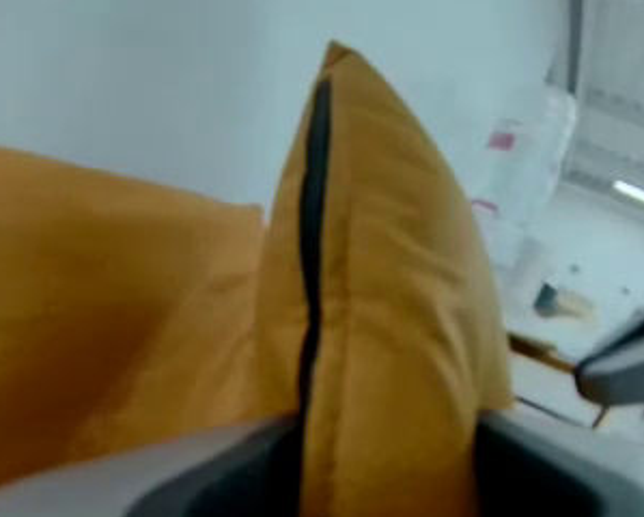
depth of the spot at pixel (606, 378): 4 in
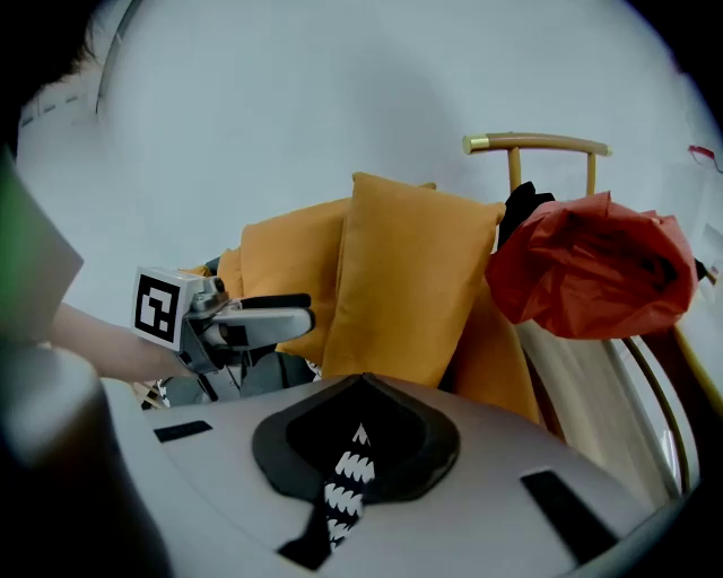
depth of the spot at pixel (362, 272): 7 in
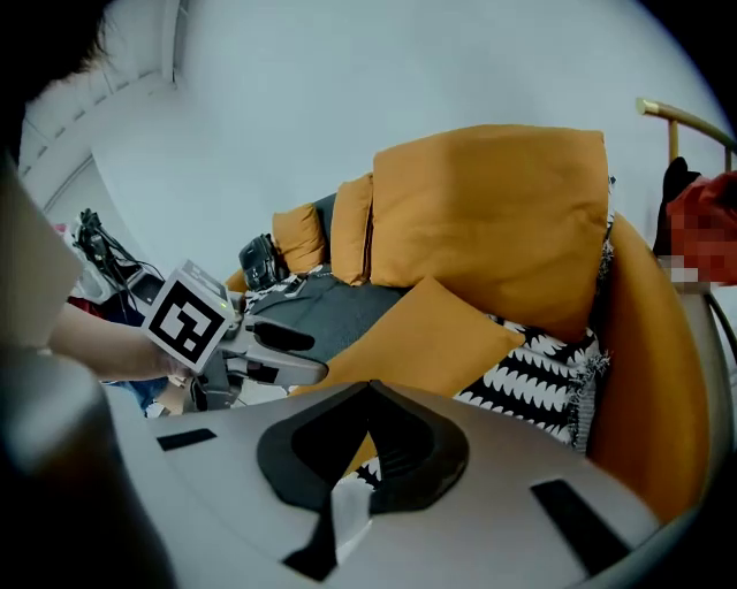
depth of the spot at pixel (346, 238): 21 in
